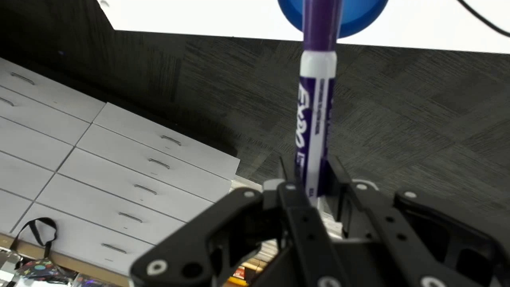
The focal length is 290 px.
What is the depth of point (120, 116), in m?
1.523
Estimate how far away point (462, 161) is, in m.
1.285
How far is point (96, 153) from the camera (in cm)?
140.7
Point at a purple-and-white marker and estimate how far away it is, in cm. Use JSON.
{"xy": [312, 150], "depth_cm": 14.6}
